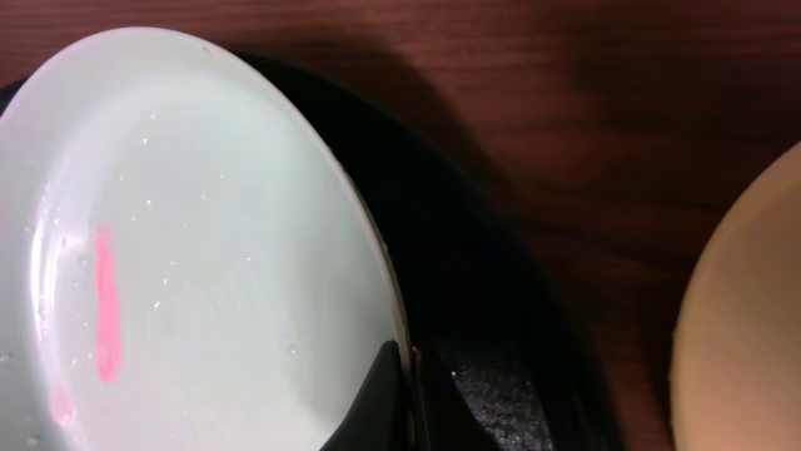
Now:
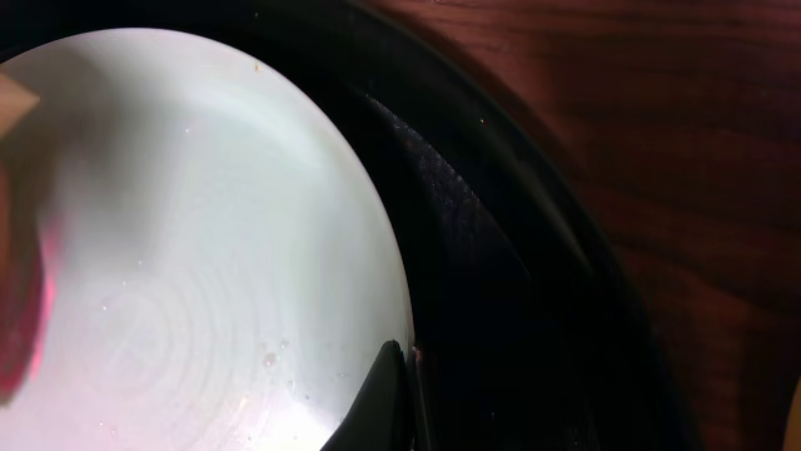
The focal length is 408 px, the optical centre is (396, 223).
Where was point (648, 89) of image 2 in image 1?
[551, 104]
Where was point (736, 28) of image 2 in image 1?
[613, 47]
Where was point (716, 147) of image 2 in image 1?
[608, 143]
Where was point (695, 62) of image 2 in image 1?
[585, 78]
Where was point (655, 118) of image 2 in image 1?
[559, 126]
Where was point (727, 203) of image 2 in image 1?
[622, 187]
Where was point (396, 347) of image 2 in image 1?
on the gripper
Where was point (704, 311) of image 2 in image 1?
[612, 275]
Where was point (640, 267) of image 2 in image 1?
[559, 247]
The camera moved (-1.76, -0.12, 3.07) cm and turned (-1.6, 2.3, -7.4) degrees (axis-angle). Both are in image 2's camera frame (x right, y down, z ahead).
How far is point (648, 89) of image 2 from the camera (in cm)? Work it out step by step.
Match in image 1: (551, 104)
Lens distortion: small
With the camera's turn undone = (551, 104) rotated by (1.6, -2.3, 7.4) degrees = (548, 113)
Shift in x = 548 - 648 = -100 px
Pixels from centre = 548 - 396 = 152 px
Depth = (focal length * move right - pixels from centre * move ahead) / shift = (408 * (-1.76) - 152 * 3.07) / (-100) = (-718.08 - 466.64) / (-100) = -1184.72 / (-100) = 11.8 cm
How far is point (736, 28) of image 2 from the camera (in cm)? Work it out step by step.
Match in image 1: (613, 47)
Lens distortion: small
With the camera's turn undone = (613, 47) rotated by (1.6, -2.3, 7.4) degrees = (616, 66)
Shift in x = 616 - 736 = -120 px
Pixels from centre = 616 - 396 = 220 px
Depth = (focal length * move right - pixels from centre * move ahead) / shift = (408 * (-1.76) - 220 * 3.07) / (-120) = (-718.08 - 675.4) / (-120) = -1393.48 / (-120) = 11.6 cm
